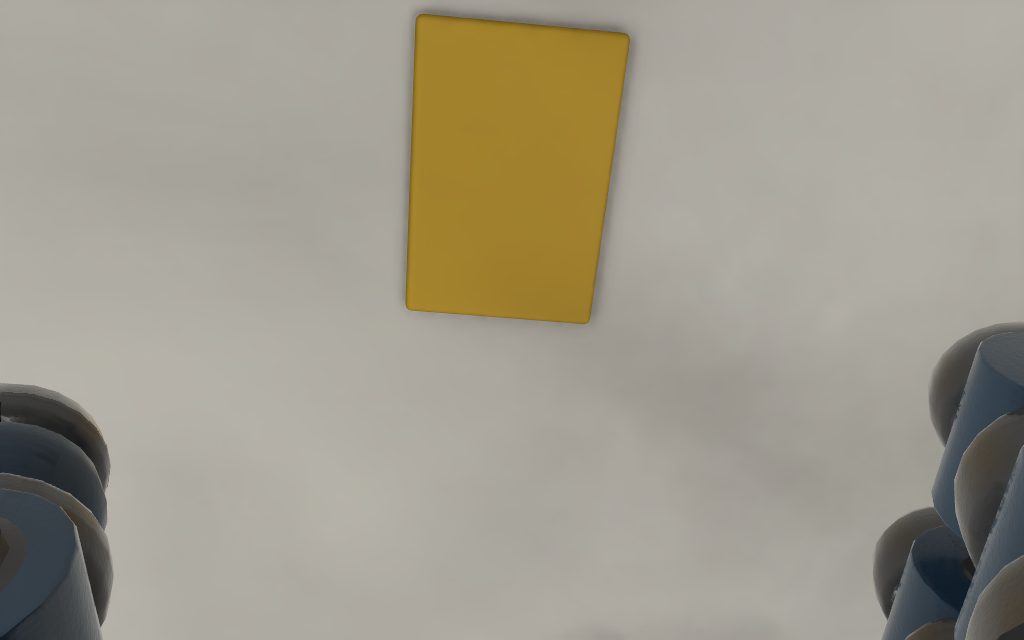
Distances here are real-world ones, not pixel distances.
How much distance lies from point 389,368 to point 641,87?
0.398 feet

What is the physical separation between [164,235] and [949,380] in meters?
0.22

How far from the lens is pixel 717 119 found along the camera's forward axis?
23.5cm

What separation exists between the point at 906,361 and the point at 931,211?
0.173 feet

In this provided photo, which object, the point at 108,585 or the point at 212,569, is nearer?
the point at 108,585

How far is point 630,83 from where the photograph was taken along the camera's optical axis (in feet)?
0.76

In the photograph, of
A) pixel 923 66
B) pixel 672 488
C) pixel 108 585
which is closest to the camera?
pixel 108 585

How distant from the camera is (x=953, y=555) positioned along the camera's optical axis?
10.6 cm

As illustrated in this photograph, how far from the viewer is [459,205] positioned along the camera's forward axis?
24.1cm

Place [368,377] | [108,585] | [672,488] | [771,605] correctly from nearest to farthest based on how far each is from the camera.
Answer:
[108,585], [368,377], [672,488], [771,605]

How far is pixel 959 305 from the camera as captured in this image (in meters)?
0.26

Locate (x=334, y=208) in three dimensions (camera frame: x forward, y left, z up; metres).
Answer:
(0.245, 0.055, 0.034)

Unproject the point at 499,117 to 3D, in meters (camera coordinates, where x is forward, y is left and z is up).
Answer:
(0.230, 0.004, 0.058)

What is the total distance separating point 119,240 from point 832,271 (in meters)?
0.23

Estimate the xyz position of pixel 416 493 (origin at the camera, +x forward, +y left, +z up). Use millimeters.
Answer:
(291, 35, -63)

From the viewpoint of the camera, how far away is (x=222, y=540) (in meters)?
0.30

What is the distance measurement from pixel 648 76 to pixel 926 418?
157 mm

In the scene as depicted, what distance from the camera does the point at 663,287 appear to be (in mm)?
257

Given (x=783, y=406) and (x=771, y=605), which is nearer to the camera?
(x=783, y=406)

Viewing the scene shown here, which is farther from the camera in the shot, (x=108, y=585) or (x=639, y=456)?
(x=639, y=456)

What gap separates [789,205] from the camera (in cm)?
24.6

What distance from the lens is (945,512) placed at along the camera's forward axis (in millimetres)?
97

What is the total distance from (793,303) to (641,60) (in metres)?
0.09
